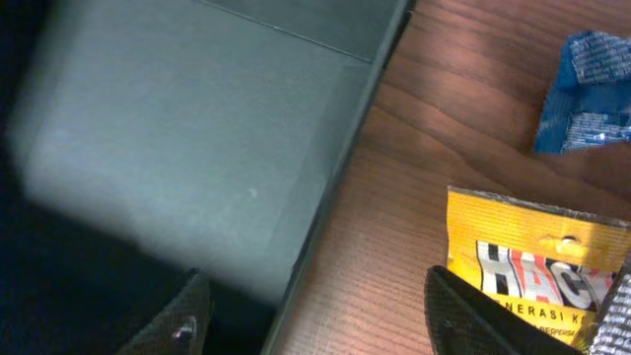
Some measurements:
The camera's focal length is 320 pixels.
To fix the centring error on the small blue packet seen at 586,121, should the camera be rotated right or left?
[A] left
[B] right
B
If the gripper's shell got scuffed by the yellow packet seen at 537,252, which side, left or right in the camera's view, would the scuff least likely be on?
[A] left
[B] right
A
